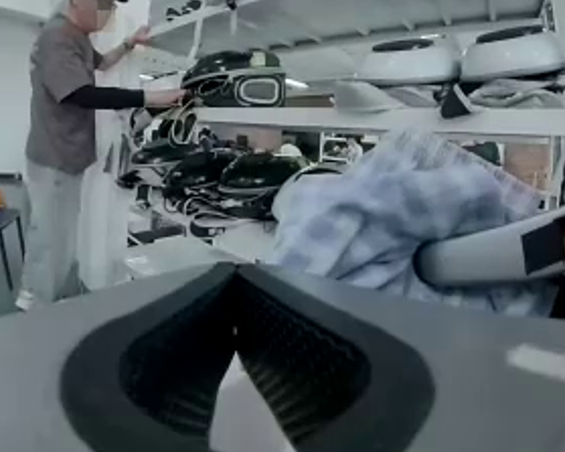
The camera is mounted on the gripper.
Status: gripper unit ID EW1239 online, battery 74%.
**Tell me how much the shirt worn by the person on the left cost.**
Can't tell from the photo.

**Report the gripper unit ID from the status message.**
EW1239

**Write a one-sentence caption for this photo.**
A person stands beside white shelves stacked with black and white equipment, seen from a gripper's camera.

**Give me the range from the camera to the person near (69, 132).**
1.014 m

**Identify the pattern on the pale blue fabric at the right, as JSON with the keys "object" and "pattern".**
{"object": "pale blue fabric", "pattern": "checked"}

**Which object has the greater depth, pixel (294, 43) or the cloth near (389, 213)?**
pixel (294, 43)

